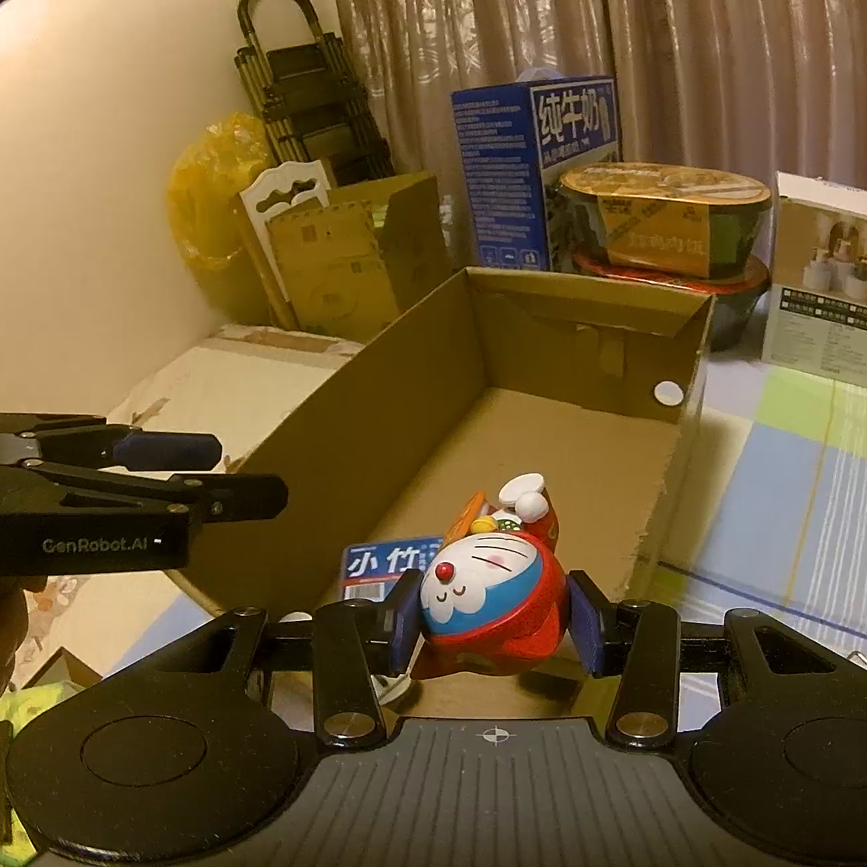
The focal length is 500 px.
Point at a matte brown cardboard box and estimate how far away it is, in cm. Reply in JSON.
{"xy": [364, 257], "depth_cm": 106.4}
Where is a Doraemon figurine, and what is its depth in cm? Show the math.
Location: (494, 591)
Endpoints: (422, 607), (567, 599)
Size in pixels = √((567 - 422)² + (607 - 599)²) = 145 px
Real size ≈ 3.6 cm
Distance from the camera = focal length · real size / size in pixels = 500 · 3.6 / 145 = 12.4 cm
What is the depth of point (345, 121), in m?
1.497
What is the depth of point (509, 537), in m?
0.128
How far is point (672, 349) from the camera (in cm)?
36.0
